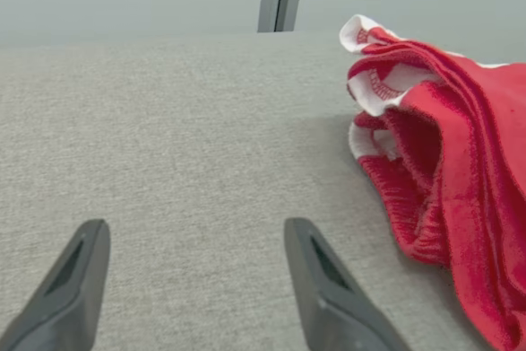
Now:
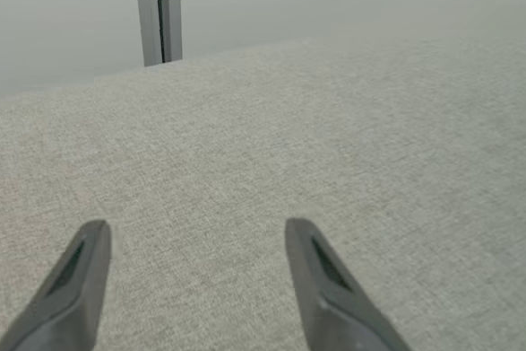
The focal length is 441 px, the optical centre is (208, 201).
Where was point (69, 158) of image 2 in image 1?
[210, 81]
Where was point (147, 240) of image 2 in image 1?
[269, 144]
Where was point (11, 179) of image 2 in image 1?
[166, 88]
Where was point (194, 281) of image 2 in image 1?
[302, 175]
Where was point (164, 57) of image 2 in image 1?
[276, 26]
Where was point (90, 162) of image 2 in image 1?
[227, 87]
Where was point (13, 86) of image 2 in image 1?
[141, 32]
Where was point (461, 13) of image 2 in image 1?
out of view
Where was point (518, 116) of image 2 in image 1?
out of view
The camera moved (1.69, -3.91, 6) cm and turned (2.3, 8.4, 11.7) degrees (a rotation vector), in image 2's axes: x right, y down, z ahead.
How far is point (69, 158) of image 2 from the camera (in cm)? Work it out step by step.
In image 1: (210, 81)
Lens distortion: small
Corrected for the turn = (210, 81) rotated by (-2.3, -8.4, -11.7) degrees = (123, 107)
Parallax in x = 123 - 69 = 54 px
Pixels from centre = 123 - 208 = -85 px
Depth = (focal length * move right - pixels from centre * move ahead) / parallax = (441 * 1.69 - (-85) * 6) / 54 = (745.29 - (-510)) / 54 = 1255.29 / 54 = 23.2 cm
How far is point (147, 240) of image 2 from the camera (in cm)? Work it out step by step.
In image 1: (269, 144)
Lens distortion: small
Corrected for the turn = (269, 144) rotated by (-2.3, -8.4, -11.7) degrees = (193, 158)
Parallax in y = 158 - 240 = -82 px
Pixels from centre = 158 - 201 = -43 px
Depth = (focal length * move down - pixels from centre * move ahead) / parallax = (441 * (-3.91) - (-43) * 6) / (-82) = (-1724.31 - (-258)) / (-82) = -1466.31 / (-82) = 17.9 cm
